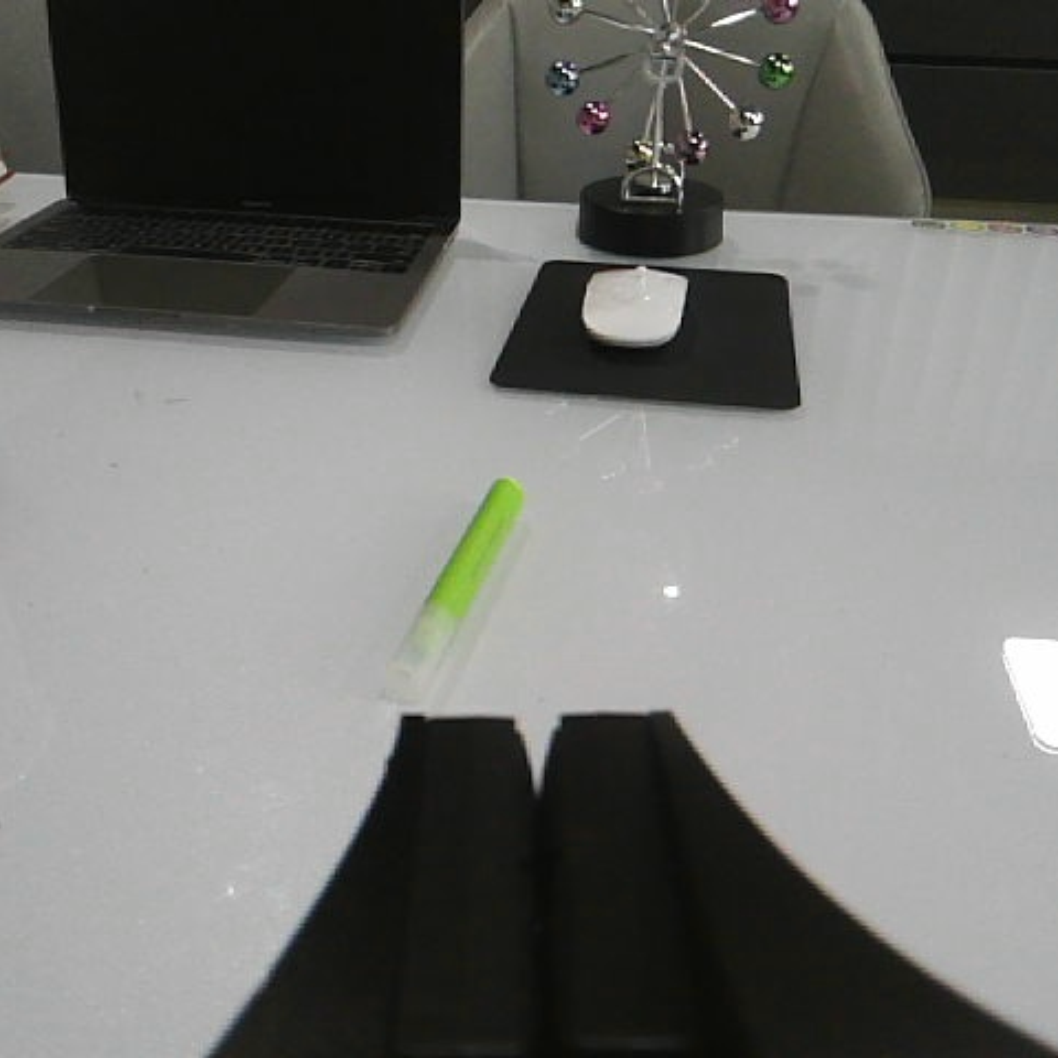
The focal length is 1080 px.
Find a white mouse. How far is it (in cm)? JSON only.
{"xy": [631, 307], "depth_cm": 61.9}
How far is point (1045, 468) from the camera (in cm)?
51.0
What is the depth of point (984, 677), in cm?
38.2
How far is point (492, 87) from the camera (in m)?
0.991
